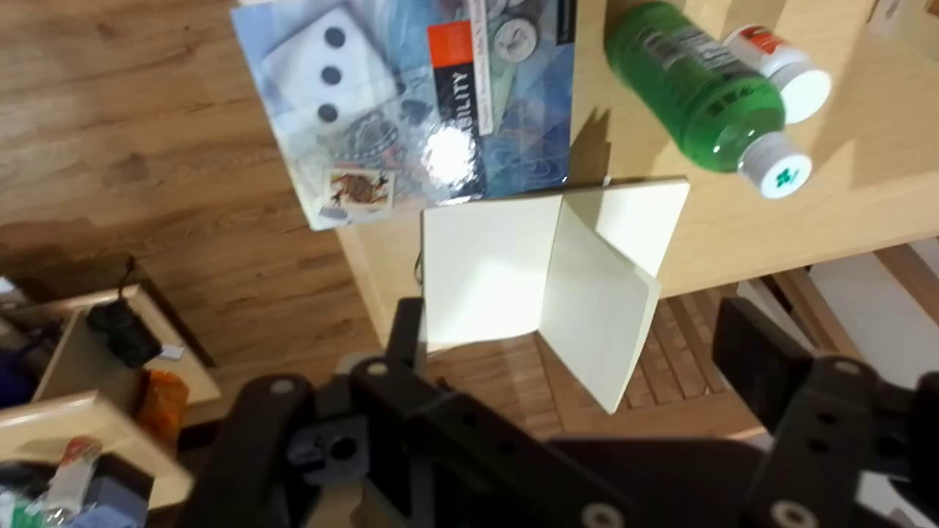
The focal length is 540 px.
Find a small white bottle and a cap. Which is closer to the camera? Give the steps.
Small white bottle: at (767, 53), depth ≈ 42.6 cm
Cap: at (774, 162), depth ≈ 30.1 cm
Comparison: 30.1 < 42.6
Answer: cap
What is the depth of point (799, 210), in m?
0.640
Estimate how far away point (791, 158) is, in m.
0.298
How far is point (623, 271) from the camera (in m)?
0.483
